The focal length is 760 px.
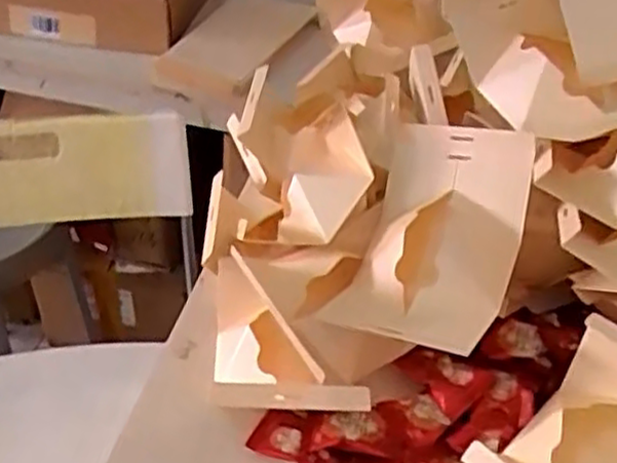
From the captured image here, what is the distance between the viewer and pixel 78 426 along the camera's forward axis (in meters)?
0.921

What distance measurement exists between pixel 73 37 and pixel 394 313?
27.26 inches

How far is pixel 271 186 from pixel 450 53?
0.328 meters

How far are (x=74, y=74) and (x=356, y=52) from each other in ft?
1.336

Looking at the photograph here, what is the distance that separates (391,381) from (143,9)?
0.637 m

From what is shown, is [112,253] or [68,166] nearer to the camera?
[68,166]

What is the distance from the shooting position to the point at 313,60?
103.1 centimetres

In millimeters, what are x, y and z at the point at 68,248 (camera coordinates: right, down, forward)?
(-424, 31, 1320)

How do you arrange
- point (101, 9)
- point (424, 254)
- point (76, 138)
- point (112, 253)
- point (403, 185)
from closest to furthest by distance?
point (424, 254) < point (403, 185) < point (76, 138) < point (101, 9) < point (112, 253)

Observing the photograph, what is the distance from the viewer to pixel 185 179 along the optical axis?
3.096ft

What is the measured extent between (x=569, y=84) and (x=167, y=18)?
565 mm

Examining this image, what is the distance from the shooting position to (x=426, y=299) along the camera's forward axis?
59.7 centimetres

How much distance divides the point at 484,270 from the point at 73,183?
1.749 feet

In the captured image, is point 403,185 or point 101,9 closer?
point 403,185

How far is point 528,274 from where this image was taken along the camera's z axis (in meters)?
0.708

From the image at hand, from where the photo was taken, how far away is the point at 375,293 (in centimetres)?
63.5

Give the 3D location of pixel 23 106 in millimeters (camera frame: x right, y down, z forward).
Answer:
(-454, -199, 1177)

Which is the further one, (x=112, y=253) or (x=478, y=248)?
(x=112, y=253)

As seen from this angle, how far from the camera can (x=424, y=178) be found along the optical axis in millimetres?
684

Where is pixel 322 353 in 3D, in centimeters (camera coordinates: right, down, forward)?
(1.1, 9.7, 60.9)

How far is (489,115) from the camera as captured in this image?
2.267 ft

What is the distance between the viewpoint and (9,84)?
105.9cm

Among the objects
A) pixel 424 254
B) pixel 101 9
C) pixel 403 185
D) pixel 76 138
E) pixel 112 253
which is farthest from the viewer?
pixel 112 253
